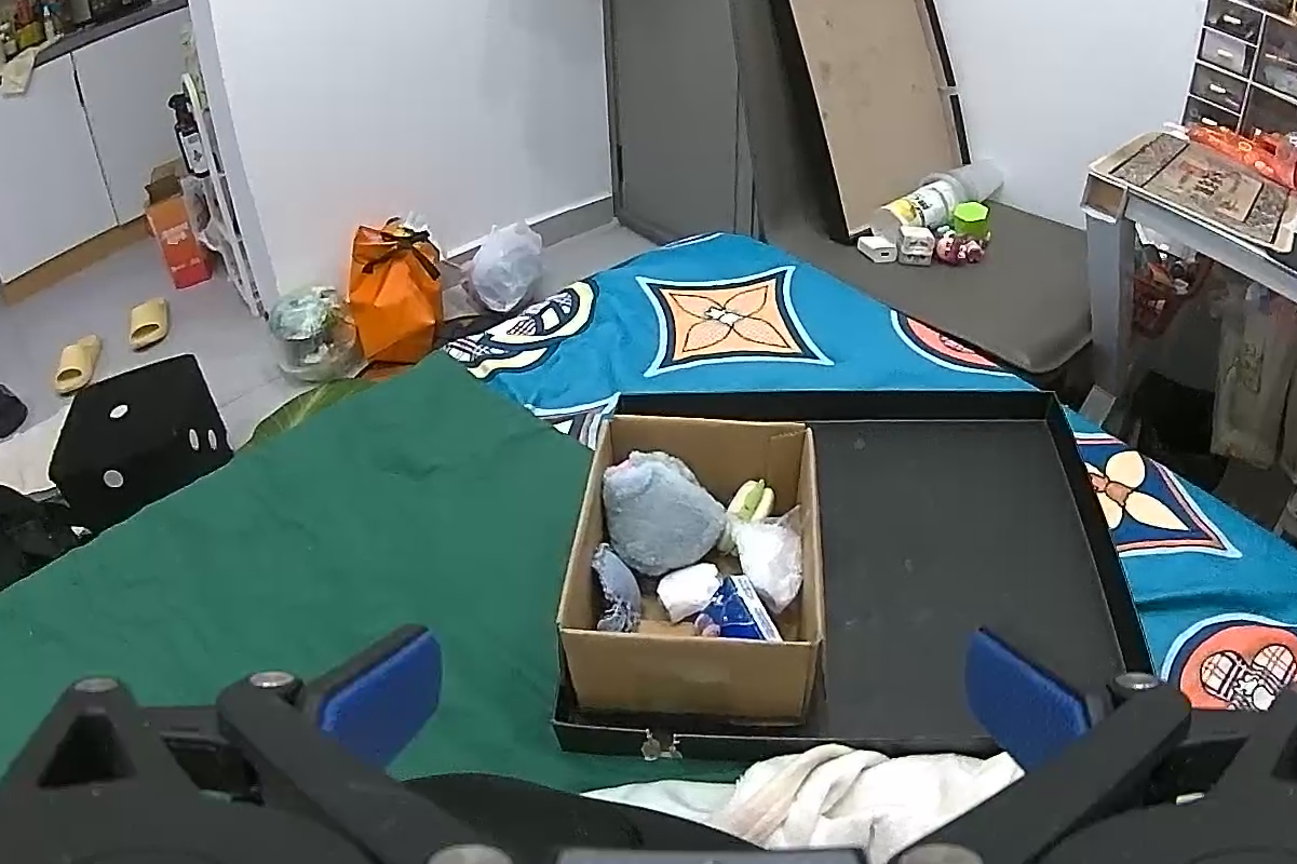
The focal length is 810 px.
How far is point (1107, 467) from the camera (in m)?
0.648
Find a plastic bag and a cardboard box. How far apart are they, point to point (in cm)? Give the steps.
Plastic bag: at (510, 256), depth: about 158.0 cm
Cardboard box: at (660, 665), depth: about 43.7 cm
Offset across the image: about 62.3 cm
Depth offset = 158.0 - 43.7 = 114.3 cm
Straight-line distance = sqrt(offset across the image^2 + depth offset^2) = sqrt(62.3^2 + 114.3^2) = 130.2 cm
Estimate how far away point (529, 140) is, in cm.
171.8
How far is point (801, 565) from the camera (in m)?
0.506
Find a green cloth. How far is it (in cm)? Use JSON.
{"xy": [426, 500], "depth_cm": 65.0}
